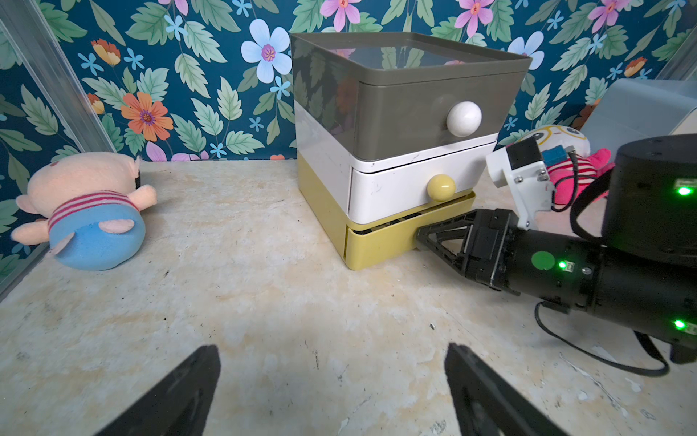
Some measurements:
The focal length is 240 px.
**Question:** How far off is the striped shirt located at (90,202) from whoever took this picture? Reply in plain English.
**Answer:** Measured from the camera, the striped shirt located at (90,202) is 0.279m away.

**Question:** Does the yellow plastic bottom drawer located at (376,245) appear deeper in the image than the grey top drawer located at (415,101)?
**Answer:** Yes

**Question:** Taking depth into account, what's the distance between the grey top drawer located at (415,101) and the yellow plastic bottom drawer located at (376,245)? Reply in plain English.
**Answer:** The actual distance between the grey top drawer located at (415,101) and the yellow plastic bottom drawer located at (376,245) is close to 0.159m.

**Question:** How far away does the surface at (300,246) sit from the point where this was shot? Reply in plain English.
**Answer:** The estimated depth of the surface at (300,246) from the camera is 0.341m.

